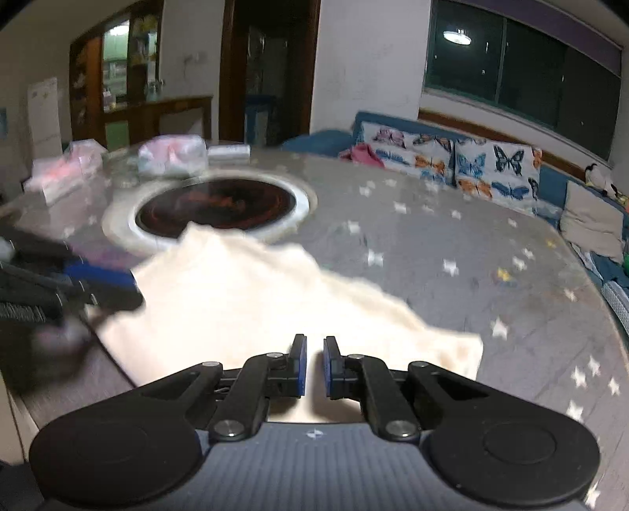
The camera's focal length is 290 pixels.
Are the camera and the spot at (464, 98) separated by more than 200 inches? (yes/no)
no
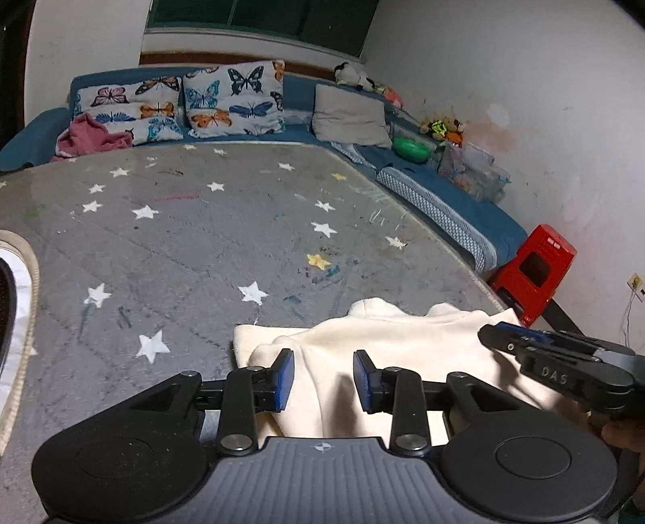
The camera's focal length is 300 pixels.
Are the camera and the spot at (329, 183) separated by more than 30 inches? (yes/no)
no
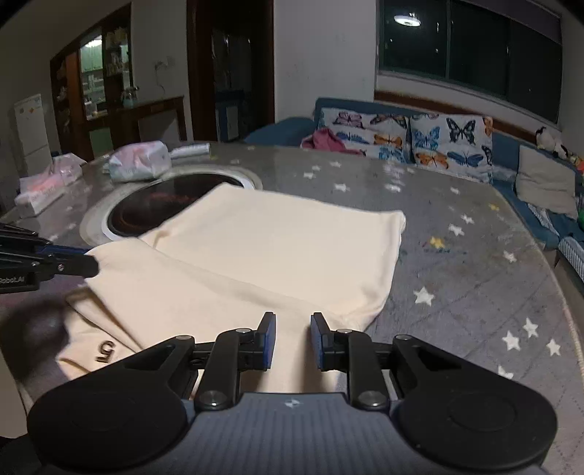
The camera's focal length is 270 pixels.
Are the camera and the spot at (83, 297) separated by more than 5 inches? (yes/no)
yes
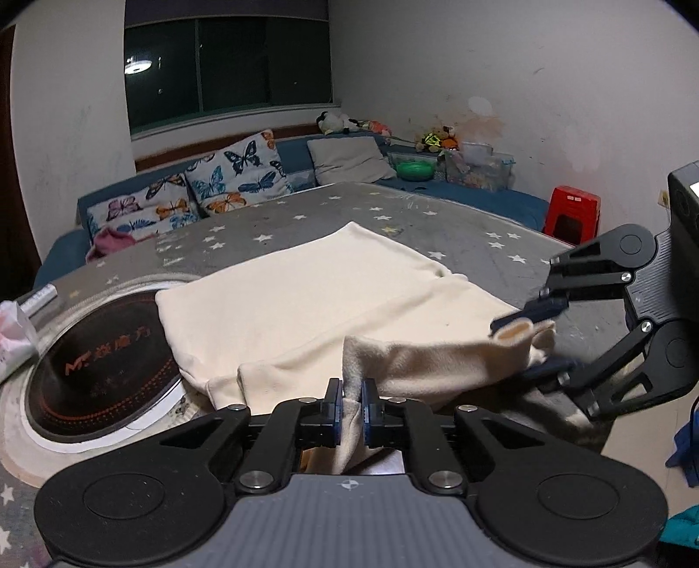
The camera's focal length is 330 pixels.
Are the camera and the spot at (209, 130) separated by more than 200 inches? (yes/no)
no
